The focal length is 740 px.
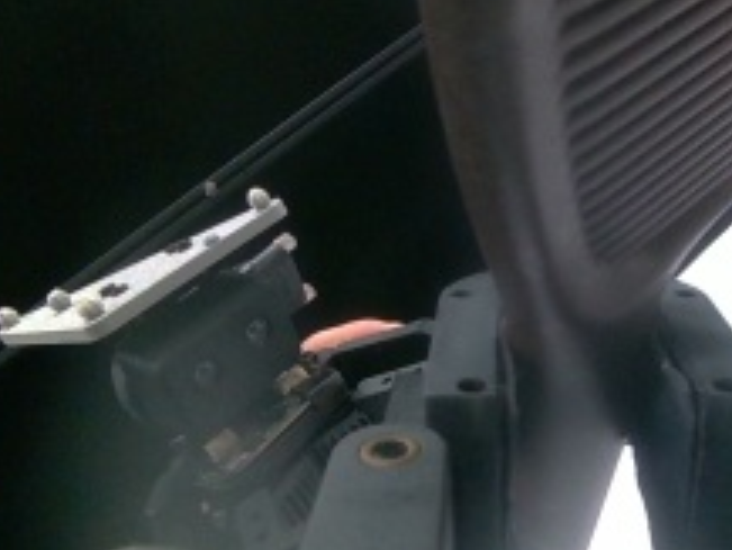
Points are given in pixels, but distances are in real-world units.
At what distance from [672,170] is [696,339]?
0.024 metres

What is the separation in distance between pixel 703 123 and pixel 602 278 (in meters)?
0.018

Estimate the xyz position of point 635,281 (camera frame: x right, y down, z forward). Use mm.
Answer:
(28, 1, 73)

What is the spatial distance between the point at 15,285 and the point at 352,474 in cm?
120.9

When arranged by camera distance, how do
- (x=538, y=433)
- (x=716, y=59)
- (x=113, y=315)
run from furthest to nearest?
(x=113, y=315) > (x=538, y=433) > (x=716, y=59)

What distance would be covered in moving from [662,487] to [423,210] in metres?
1.214

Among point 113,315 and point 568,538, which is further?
point 113,315

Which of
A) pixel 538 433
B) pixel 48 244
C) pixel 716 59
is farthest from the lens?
pixel 48 244

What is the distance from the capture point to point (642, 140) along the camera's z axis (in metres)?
0.062

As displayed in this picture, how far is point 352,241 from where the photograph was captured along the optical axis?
1257 millimetres

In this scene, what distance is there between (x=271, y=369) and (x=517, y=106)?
0.597 feet

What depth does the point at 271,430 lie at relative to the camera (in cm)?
21.5

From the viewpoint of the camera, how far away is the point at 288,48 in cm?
125.0

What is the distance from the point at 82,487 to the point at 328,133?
66.6 cm

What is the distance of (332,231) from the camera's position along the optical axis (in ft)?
4.107

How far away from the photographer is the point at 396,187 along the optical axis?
1277 millimetres

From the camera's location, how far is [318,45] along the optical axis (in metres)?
1.260

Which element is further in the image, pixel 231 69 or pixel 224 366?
pixel 231 69

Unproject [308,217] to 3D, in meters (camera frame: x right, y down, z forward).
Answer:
(-0.087, -0.094, 1.245)

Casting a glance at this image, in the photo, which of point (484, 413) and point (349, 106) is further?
point (349, 106)

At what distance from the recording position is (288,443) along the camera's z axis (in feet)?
0.692

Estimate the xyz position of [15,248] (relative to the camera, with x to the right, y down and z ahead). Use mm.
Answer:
(-497, -38, 1170)

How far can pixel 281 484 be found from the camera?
0.206m
